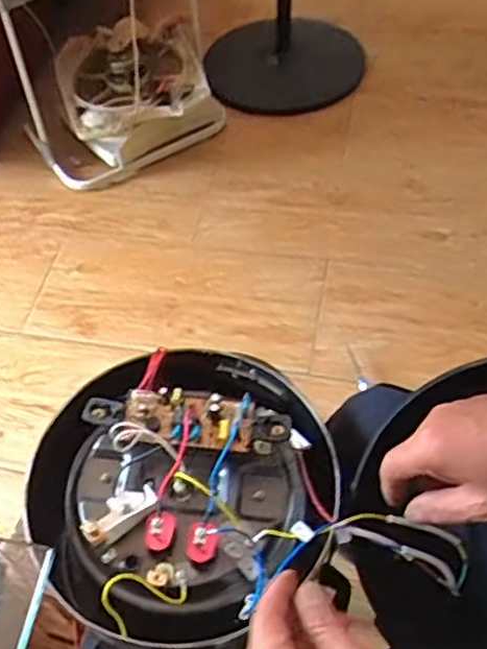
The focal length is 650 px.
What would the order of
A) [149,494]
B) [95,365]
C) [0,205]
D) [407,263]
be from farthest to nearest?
[0,205] → [407,263] → [95,365] → [149,494]

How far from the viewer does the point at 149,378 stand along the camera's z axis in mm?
584

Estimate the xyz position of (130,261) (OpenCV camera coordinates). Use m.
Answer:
(-0.259, -0.140, 1.473)

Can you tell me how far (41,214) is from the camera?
5.162 ft

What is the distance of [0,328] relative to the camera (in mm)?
1361

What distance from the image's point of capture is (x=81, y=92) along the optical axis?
1601mm

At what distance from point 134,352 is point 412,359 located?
547 millimetres

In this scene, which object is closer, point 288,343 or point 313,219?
point 288,343

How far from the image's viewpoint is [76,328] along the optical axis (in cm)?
135.0

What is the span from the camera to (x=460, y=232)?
148.4 centimetres

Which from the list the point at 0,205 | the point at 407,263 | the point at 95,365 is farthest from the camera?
the point at 0,205

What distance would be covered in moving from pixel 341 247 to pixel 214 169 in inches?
15.83

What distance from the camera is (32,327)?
1.355m

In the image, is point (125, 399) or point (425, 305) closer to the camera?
point (125, 399)

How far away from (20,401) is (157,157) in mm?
717

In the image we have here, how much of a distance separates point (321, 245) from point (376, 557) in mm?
1000

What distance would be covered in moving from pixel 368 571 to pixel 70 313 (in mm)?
983

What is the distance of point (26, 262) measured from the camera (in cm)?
147.3

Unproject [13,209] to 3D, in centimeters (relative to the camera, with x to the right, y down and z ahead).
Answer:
(-57.5, -28.3, 159.4)

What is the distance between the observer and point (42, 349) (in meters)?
1.322

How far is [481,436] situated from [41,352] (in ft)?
3.454

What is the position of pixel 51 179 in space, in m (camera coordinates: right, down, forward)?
(-0.489, -0.361, 1.642)
